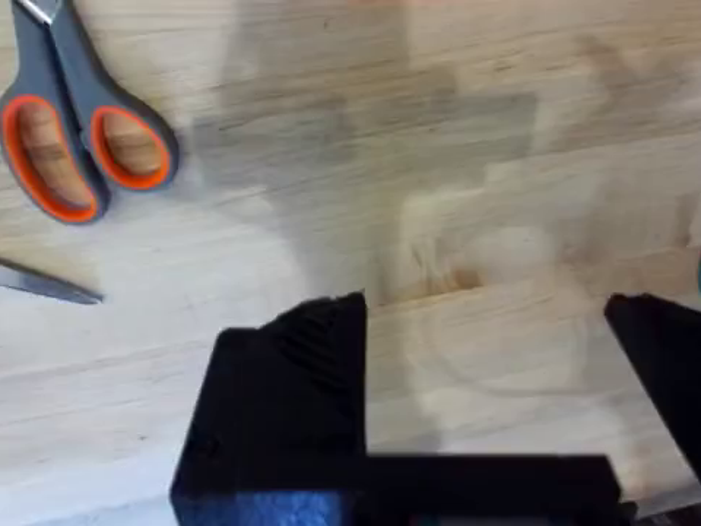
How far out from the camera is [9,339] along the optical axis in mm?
323

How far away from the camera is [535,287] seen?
380mm

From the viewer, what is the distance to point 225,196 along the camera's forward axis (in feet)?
0.995

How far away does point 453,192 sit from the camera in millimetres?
328

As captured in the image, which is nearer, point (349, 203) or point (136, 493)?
point (349, 203)

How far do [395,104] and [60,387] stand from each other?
0.899 ft

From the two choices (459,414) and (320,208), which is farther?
(459,414)

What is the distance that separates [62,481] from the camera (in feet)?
1.270

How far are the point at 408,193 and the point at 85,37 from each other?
0.184m

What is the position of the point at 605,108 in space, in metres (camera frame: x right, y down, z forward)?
(0.155, -0.094, 0.319)

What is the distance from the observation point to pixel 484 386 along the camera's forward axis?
42.3 cm

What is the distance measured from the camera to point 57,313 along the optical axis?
320 millimetres

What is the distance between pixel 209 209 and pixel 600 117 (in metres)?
0.241

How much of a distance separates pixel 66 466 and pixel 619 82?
0.445 m

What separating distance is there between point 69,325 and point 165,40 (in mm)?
178

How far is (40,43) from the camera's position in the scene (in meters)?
0.241

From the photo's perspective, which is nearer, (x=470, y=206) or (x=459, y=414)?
(x=470, y=206)

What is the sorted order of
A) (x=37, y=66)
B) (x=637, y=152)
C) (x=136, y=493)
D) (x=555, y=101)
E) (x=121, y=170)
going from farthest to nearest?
(x=136, y=493), (x=637, y=152), (x=555, y=101), (x=121, y=170), (x=37, y=66)

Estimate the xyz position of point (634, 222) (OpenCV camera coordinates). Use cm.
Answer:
(19.9, -2.8, 36.7)

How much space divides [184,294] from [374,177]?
136mm

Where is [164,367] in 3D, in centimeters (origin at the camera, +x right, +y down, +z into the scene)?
(-12.2, 6.9, 35.4)

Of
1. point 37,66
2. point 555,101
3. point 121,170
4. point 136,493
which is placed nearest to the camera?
point 37,66

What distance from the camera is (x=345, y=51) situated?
10.86 inches
